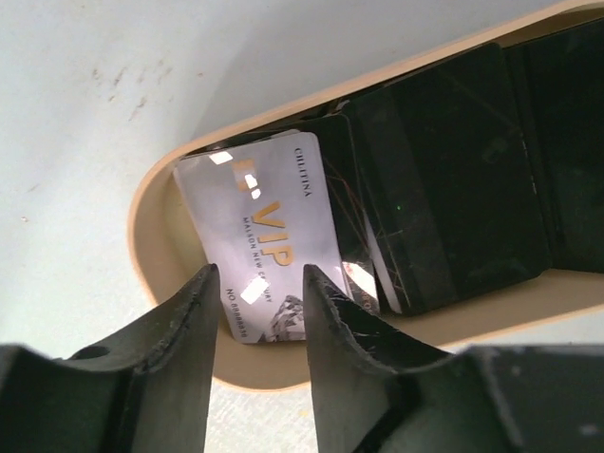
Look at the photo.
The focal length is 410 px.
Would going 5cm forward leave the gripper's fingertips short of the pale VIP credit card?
No
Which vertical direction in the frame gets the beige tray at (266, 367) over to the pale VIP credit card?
Up
